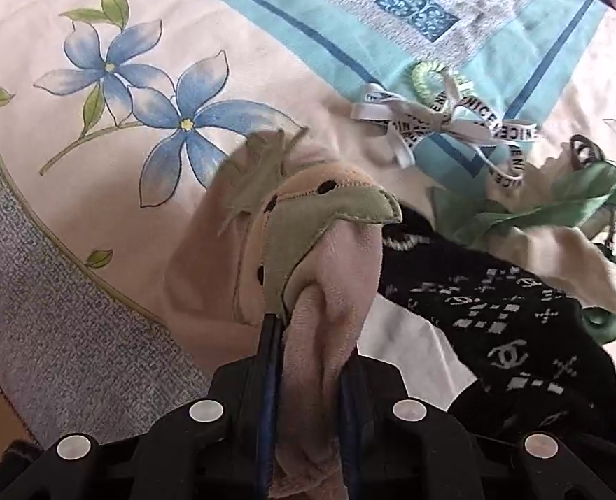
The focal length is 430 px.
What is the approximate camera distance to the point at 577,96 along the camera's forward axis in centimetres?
37.4

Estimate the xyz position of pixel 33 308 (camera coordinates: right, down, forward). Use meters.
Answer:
(-0.182, 0.042, 0.244)

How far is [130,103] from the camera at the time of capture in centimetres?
27.7

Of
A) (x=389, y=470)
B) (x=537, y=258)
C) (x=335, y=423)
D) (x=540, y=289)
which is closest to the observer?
(x=389, y=470)

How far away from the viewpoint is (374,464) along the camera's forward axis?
0.236ft

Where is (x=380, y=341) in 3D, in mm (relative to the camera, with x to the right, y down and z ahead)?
(44, 56, 256)

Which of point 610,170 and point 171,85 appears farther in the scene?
point 171,85

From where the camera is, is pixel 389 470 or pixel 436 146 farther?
pixel 436 146

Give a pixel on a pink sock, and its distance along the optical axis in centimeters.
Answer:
(320, 311), 10.7 centimeters

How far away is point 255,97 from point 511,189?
7.53 inches

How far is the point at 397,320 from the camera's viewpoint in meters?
0.262

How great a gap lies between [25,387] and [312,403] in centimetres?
25.6

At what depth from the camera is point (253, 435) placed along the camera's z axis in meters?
0.077

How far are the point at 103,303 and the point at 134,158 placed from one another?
0.320 ft

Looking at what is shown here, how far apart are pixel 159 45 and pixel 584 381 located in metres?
0.345

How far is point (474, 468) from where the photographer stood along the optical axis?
65mm

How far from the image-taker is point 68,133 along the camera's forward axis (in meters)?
0.262

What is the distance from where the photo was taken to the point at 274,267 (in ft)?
0.374
